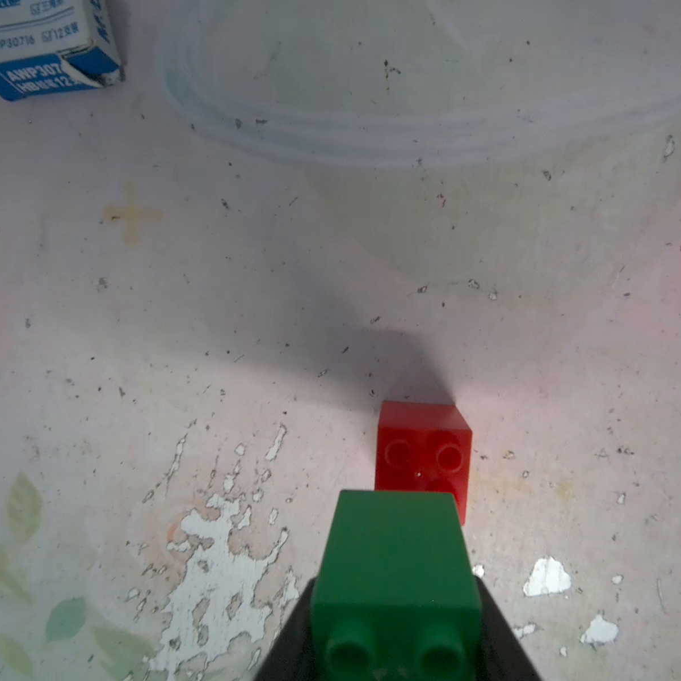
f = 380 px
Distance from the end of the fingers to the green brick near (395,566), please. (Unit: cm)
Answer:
Approx. 2 centimetres.
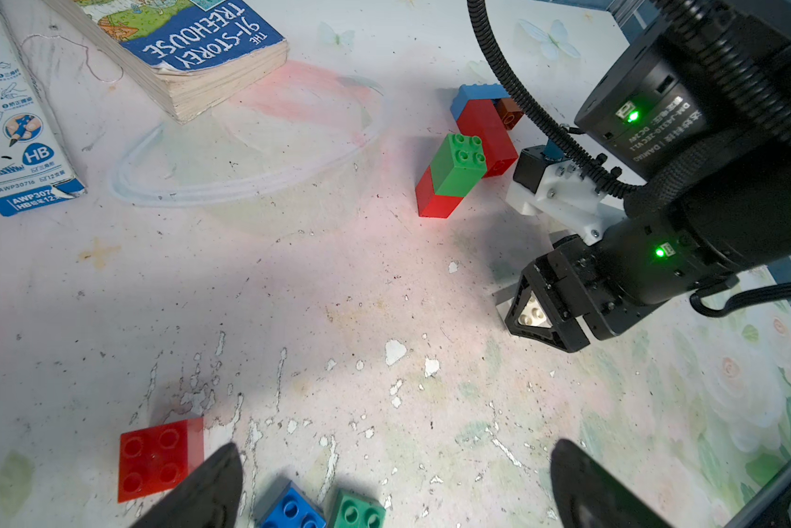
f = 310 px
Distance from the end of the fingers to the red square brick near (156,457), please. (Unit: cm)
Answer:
Approx. 16 centimetres.
